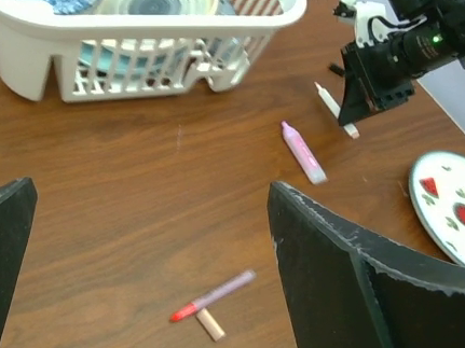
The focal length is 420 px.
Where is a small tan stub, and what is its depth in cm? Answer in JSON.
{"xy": [209, 325], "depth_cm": 40.9}
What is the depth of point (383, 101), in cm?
54.1
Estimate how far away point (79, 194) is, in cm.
46.3
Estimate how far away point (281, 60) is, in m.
0.708
